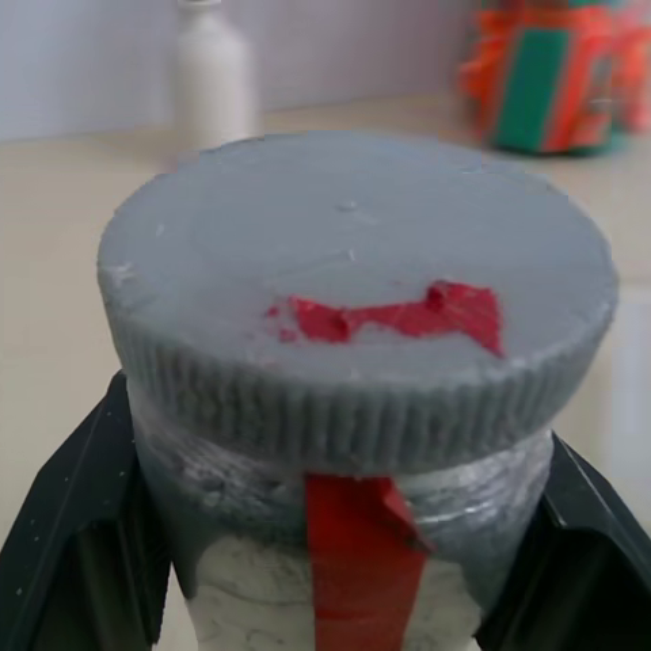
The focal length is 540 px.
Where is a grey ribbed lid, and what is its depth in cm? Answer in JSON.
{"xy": [335, 217], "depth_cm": 5.9}
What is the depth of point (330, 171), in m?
0.066
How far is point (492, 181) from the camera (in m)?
0.064
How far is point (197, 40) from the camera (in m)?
0.443
